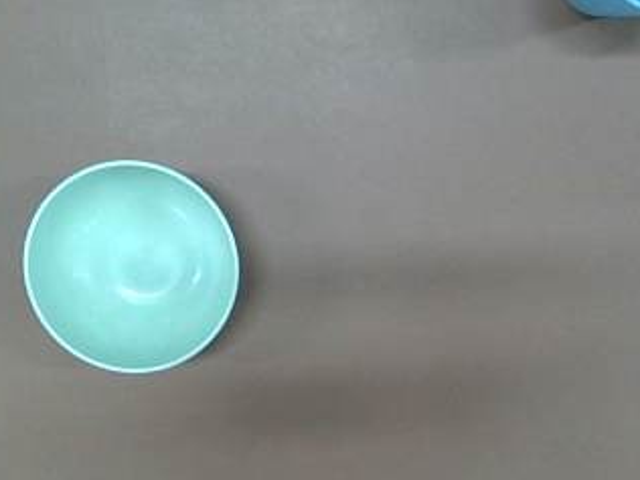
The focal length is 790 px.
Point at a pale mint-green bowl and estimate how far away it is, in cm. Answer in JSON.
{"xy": [130, 250], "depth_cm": 53.5}
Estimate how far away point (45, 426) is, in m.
0.57
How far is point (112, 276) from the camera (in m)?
0.54
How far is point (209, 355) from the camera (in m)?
0.56
